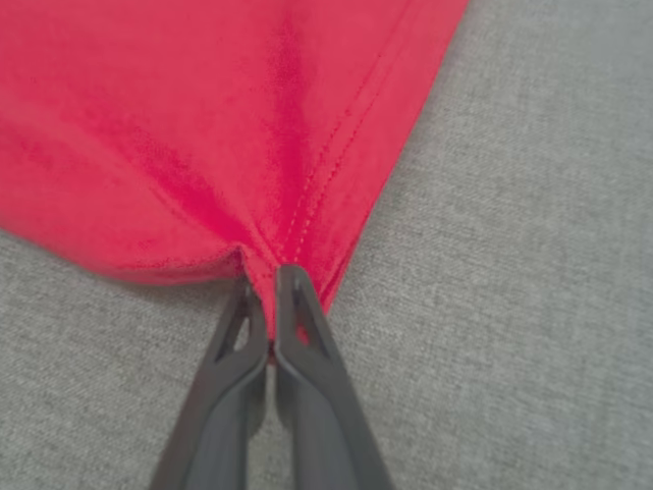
The range from the camera to point (305, 76) is 135 millimeters.
Point (305, 76) lies at a distance from point (638, 421) of about 111 millimeters.
Relative to the camera, point (149, 255) sits at a depth of 117 millimeters.
Point (347, 243) and point (158, 153) are 53 millimeters apart.
The camera sees point (488, 202) at a depth of 134 millimeters.
The distance from the camera to point (158, 153) is 125 millimeters.
Looking through the camera, point (464, 281) is about 126 millimeters away.
The distance between the lens and point (347, 243) is 123 millimeters.
